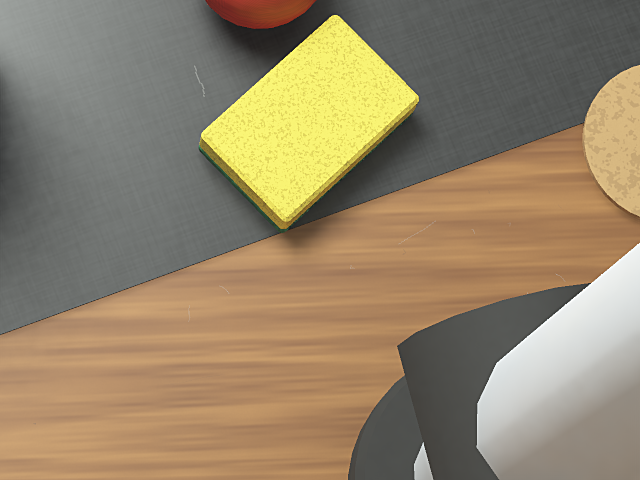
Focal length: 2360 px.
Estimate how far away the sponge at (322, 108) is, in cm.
117.4
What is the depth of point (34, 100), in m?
1.17
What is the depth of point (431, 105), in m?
1.19
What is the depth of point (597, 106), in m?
1.20
